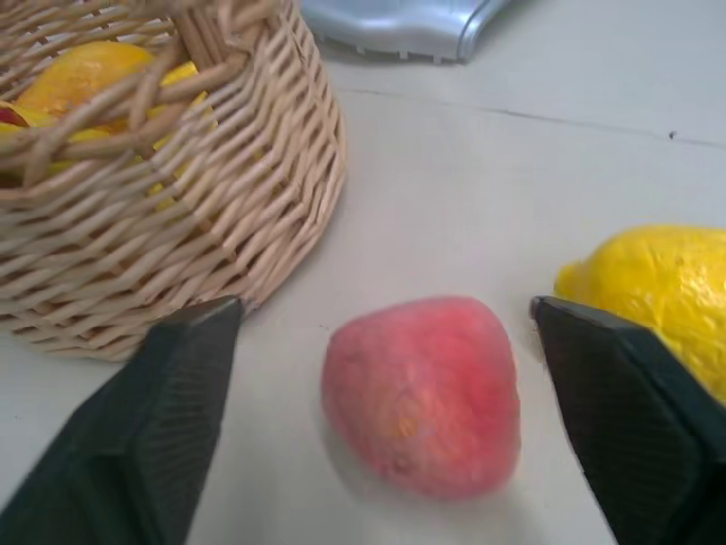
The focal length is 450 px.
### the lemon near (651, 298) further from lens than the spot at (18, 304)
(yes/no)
no

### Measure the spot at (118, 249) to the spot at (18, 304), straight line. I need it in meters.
The estimated distance from the spot at (18, 304) to the spot at (118, 249) is 0.04 m.

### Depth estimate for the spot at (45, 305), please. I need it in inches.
The spot at (45, 305) is at a depth of 6 in.

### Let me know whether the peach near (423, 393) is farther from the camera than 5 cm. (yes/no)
yes

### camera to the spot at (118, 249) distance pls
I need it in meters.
In camera coordinates, the spot at (118, 249) has a depth of 0.14 m.

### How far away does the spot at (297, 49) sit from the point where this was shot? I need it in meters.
The estimated depth of the spot at (297, 49) from the camera is 0.18 m.

